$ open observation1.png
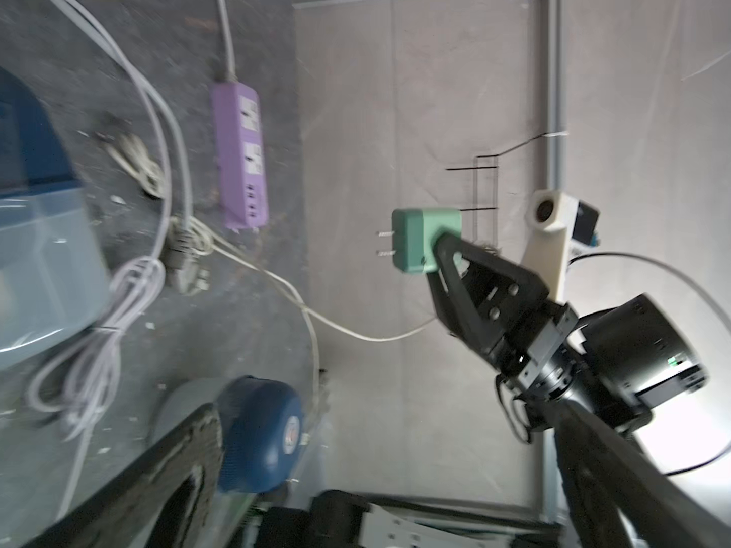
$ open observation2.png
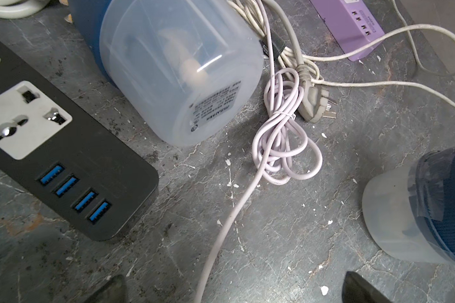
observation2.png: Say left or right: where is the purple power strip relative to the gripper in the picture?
Right
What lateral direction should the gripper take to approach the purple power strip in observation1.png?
Left
